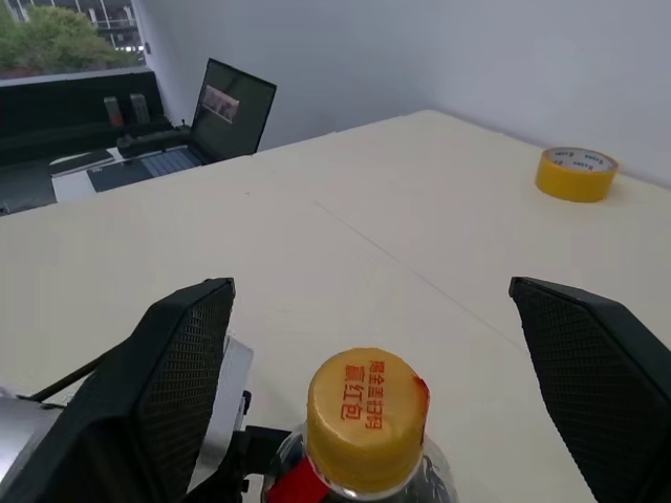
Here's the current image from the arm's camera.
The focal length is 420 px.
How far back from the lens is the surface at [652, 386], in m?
The surface at [652, 386] sits about 0.061m away.
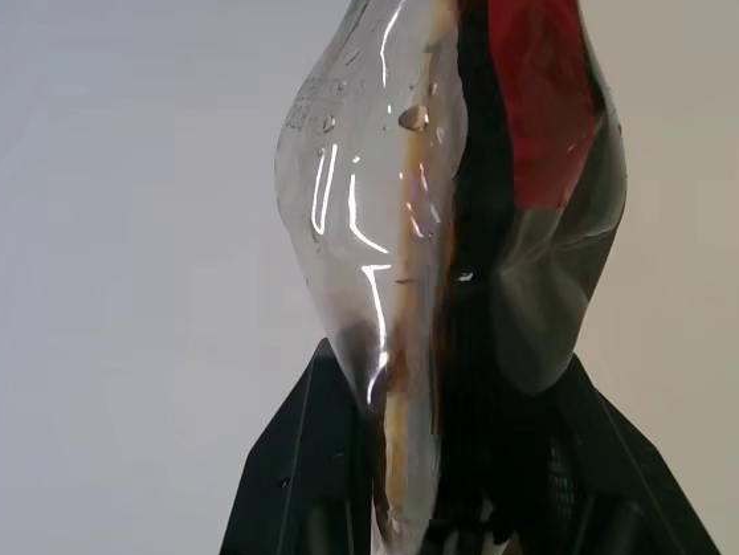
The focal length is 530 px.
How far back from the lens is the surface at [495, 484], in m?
The surface at [495, 484] sits about 0.069m away.
